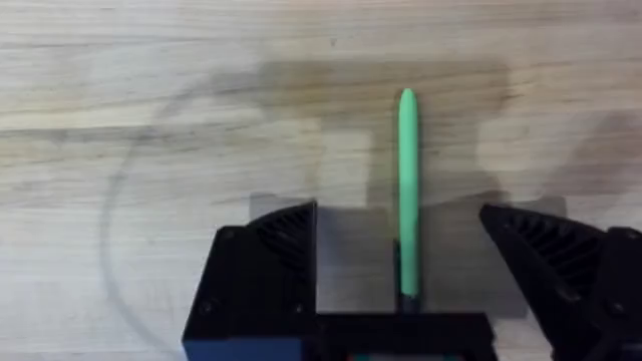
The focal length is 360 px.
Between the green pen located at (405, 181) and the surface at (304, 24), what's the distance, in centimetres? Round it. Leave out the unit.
10
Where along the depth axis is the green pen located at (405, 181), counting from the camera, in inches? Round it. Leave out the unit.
8
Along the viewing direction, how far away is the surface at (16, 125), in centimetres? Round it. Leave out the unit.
21
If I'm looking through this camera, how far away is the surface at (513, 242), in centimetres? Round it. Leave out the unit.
18
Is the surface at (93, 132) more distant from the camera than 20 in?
No
